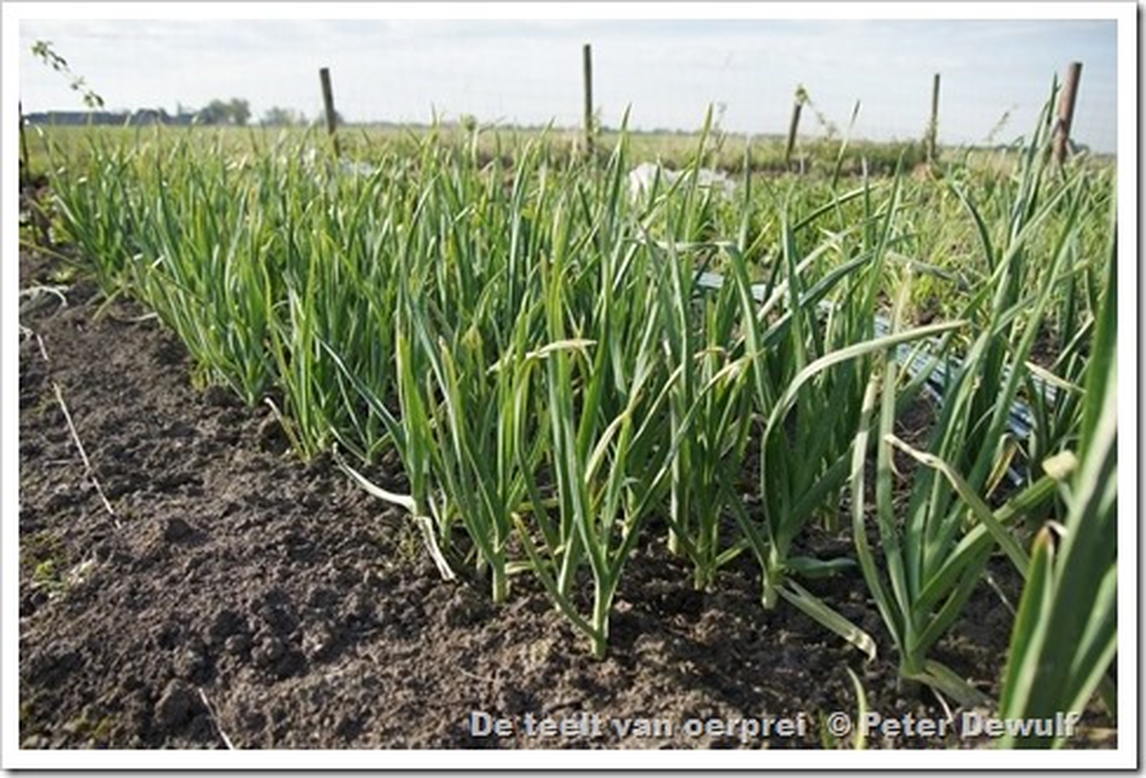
Work out how long the leek plant at (961, 443) is. Use meters. Digits only.
0.55
Does a 0.1 m opening suffice to grasp the leek plant at (961, 443) across its width? (yes/no)
No
How far into the scene is the leek plant at (961, 443), counting from the camera? Use meters. Digits only.
1.34
